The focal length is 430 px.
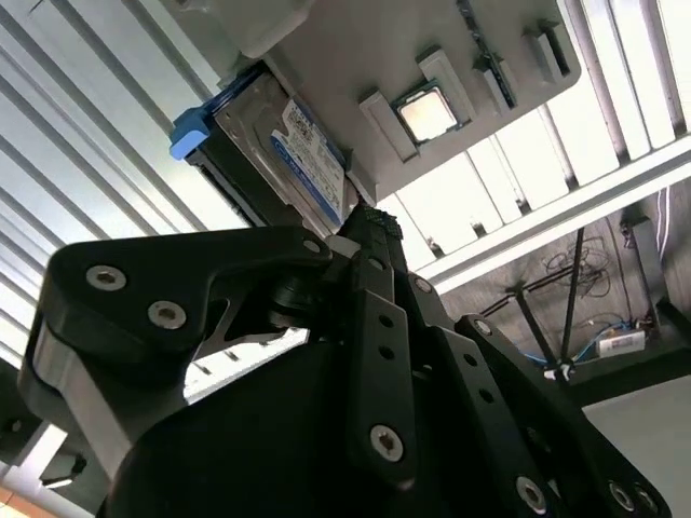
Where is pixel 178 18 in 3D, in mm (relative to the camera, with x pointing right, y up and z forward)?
(-109, 158, 281)

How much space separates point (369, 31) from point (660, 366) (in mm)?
1851

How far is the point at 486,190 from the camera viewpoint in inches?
13.62

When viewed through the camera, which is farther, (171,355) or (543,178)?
(543,178)

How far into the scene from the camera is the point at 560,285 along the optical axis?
55.16 inches

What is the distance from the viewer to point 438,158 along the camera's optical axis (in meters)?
0.323

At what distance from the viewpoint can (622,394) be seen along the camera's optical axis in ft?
5.234

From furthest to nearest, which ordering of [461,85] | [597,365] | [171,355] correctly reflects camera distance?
[597,365]
[461,85]
[171,355]

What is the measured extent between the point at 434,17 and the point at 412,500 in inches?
11.24

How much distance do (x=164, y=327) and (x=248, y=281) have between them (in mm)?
29

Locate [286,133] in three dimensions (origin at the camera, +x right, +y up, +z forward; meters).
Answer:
(-0.030, 0.066, 0.228)

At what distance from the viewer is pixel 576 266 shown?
1224 mm

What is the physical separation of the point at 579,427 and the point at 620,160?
0.313m

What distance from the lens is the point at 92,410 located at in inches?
2.71

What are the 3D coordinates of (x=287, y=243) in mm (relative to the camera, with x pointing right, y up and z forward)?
(-14, 3, 107)

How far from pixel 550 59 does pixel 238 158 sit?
211mm

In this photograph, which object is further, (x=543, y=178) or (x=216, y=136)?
(x=543, y=178)

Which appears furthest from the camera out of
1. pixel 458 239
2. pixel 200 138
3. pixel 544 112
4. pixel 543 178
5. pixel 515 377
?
pixel 458 239

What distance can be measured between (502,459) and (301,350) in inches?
1.57

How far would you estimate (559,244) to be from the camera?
4.331 ft

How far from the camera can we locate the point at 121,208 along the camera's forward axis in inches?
14.25

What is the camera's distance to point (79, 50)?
0.295 metres

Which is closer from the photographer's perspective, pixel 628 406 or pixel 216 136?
pixel 216 136
